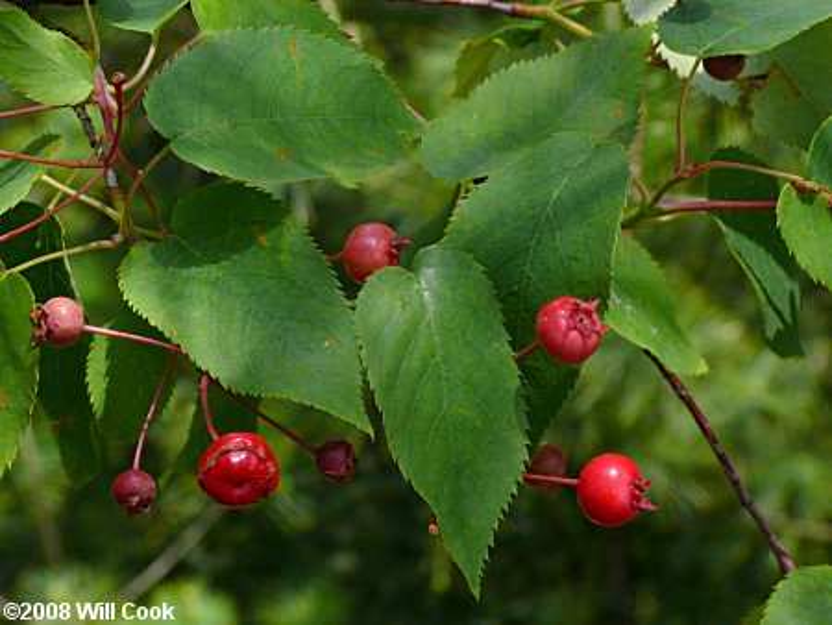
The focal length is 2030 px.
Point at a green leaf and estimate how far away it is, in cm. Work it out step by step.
Pixel: (448, 392)
Opposite edges: (418, 256), (477, 592)
Apparent size = sqrt((477 - 418)^2 + (592 - 256)^2) = 341 px
Physical size: about 4.5 cm
Depth = focal length * physical size / apparent size = 2030 * 4.5 / 341 = 26.8 cm
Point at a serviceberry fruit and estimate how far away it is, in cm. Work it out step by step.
Pixel: (239, 470)
Opposite edges: (196, 472), (278, 466)
Apparent size = sqrt((278 - 196)^2 + (472 - 466)^2) = 82 px
Physical size: about 1.1 cm
Depth = focal length * physical size / apparent size = 2030 * 1.1 / 82 = 27.2 cm
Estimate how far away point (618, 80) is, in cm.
28.1
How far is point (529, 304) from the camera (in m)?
0.274
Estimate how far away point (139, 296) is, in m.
0.269
